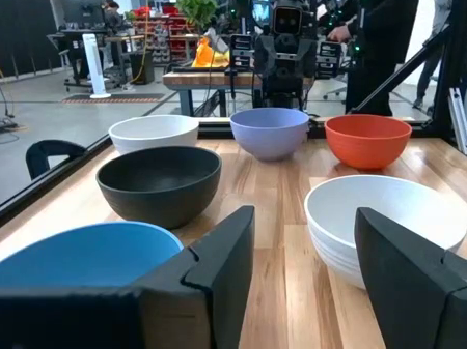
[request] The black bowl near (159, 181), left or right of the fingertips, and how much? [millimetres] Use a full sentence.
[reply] The TCP must translate sideways to align with the black bowl near (159, 181), by 180 mm left.
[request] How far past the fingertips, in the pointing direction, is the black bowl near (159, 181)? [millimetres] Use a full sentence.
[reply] Moving straight along its axis, the tool tip reaches the level of the black bowl near (159, 181) after 335 mm.
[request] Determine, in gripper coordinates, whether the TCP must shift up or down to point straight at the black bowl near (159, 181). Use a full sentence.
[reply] For pointing at the black bowl near (159, 181), the required vertical shift in gripper coordinates is down.
